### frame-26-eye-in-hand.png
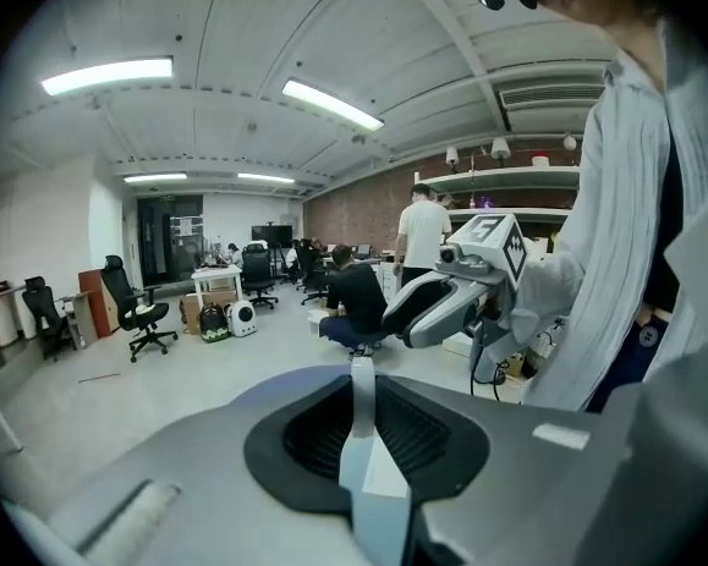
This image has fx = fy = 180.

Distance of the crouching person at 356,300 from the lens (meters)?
1.49m.
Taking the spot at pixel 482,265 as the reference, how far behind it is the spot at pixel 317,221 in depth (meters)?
4.89m.
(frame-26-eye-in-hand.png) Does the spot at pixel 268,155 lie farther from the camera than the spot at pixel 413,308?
Yes.
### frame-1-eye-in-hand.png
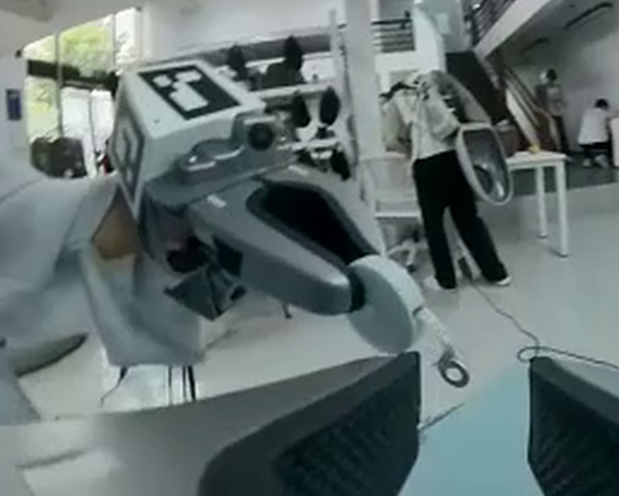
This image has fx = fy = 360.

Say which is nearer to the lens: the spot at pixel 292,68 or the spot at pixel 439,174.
The spot at pixel 439,174.
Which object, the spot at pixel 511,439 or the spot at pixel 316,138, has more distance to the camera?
The spot at pixel 316,138.
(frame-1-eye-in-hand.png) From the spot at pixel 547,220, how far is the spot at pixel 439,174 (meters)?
1.63m.
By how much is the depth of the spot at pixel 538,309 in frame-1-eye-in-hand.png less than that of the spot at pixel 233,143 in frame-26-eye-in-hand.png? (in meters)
0.70m.
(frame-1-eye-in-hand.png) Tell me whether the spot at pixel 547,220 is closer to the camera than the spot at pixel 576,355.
No.
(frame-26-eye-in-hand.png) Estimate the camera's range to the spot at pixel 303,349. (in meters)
1.79m.
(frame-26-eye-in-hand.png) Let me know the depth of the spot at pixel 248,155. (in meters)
2.86m.
